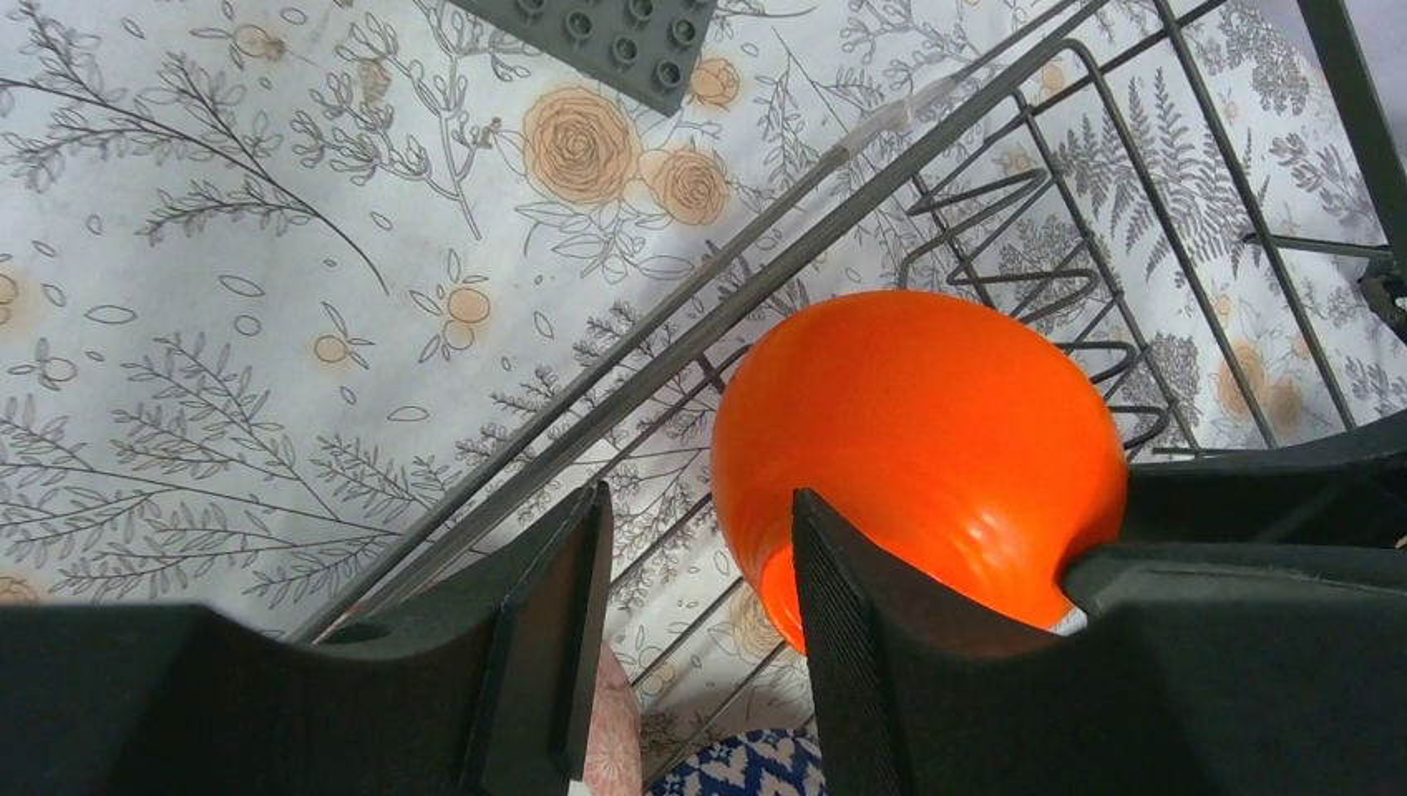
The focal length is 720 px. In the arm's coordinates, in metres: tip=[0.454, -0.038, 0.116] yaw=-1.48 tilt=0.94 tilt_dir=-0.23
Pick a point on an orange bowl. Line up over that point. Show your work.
Orange bowl: at (906, 405)
Where the gripper would land: (583, 459)
Gap right in the picture: about 0.047 m
Gap up in the picture: about 0.019 m
Picture right, in the arm's axes = (cos(yaw), sin(yaw)) = (cos(-1.48), sin(-1.48)) = (0.091, -0.996)
Picture up, in the arm's axes = (-sin(yaw), cos(yaw)) = (0.996, 0.091)
Move = gap right * picture right + gap up * picture up = 0.047 * (0.091, -0.996) + 0.019 * (0.996, 0.091) = (0.023, -0.045) m
Goal = tip + move = (0.454, -0.038) + (0.023, -0.045) = (0.477, -0.083) m
Length of the move = sqrt(0.023^2 + (-0.045)^2) = 0.051 m
Lined up before the move (within 0.02 m)? 0.051 >= 0.02, so no
